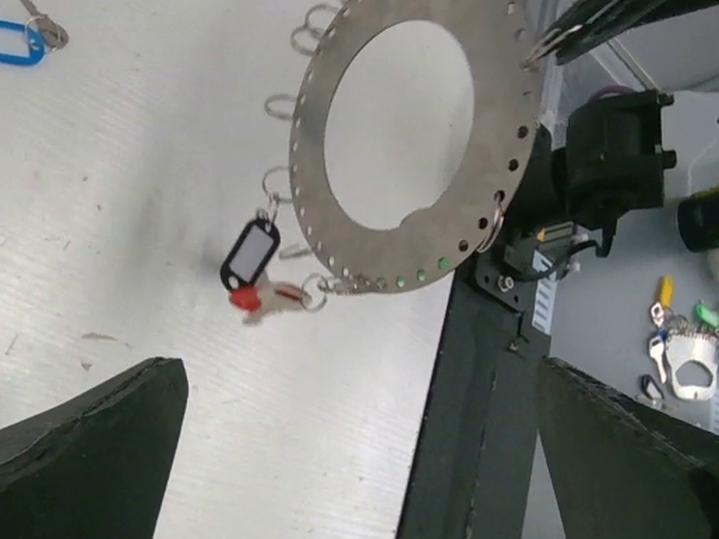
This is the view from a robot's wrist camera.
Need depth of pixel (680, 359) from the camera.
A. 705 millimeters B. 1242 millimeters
A. 705 millimeters
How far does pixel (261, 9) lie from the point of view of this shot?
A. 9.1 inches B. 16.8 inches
B. 16.8 inches
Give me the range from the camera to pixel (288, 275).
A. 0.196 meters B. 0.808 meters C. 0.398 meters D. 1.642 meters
C. 0.398 meters
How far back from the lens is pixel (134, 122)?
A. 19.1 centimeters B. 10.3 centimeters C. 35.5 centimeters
C. 35.5 centimeters
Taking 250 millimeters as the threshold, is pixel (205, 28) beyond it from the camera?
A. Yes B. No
A. Yes
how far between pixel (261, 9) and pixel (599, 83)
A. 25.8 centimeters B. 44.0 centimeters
B. 44.0 centimeters
